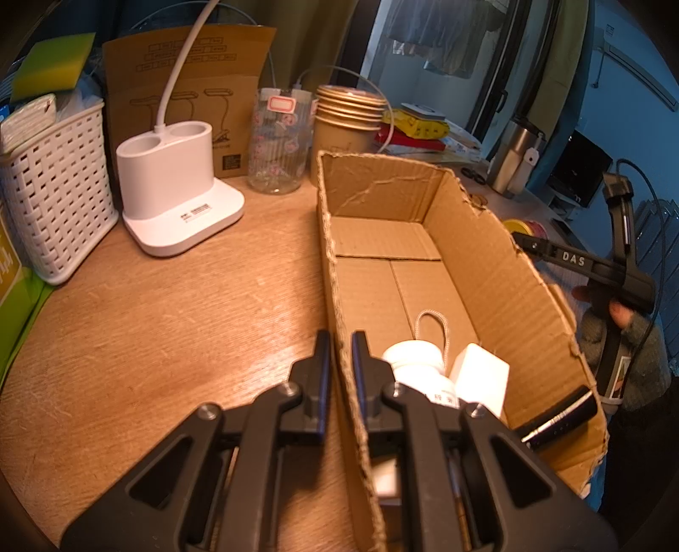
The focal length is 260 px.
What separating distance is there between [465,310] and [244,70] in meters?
0.296

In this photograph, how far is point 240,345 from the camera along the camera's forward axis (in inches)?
5.48

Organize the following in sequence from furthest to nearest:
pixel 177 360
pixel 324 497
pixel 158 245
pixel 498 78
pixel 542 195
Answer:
1. pixel 542 195
2. pixel 498 78
3. pixel 158 245
4. pixel 177 360
5. pixel 324 497

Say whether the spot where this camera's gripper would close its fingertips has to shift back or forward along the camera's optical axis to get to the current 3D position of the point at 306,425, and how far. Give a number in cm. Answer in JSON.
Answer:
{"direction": "back", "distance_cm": 6.3}

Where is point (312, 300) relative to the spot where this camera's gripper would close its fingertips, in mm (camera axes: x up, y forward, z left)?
(17, 43, 17)

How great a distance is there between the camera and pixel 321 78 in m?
0.344

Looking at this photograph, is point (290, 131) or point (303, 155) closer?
point (290, 131)

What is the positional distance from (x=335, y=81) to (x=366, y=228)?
43.6 centimetres

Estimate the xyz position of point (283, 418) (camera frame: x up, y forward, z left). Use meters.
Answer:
(-0.044, 0.070, 0.017)

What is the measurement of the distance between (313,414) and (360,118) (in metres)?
0.242

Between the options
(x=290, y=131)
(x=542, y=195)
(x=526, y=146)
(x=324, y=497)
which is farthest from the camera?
(x=542, y=195)

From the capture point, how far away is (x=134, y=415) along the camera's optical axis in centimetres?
9.1

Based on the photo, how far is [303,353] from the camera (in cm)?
14.6

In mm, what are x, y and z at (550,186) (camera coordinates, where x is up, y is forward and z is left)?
(422, 883, -1021)

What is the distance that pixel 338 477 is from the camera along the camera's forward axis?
3.96 inches

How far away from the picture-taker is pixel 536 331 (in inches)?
4.85

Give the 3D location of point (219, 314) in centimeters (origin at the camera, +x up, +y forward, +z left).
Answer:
(-2.5, 14.9, 7.4)

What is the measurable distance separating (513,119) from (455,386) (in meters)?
0.500

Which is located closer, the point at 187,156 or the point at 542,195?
the point at 187,156

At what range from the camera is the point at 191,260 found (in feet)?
0.565

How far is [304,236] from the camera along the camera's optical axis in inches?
8.55

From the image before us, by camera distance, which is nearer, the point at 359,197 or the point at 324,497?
the point at 324,497

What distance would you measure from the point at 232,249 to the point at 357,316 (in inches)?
4.22

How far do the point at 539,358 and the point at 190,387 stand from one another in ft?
0.660

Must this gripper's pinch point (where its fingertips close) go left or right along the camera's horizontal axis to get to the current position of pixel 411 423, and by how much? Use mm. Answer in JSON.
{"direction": "right", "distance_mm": 21}

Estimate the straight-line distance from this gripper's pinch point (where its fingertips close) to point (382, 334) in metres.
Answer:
0.045

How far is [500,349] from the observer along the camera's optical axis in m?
0.150
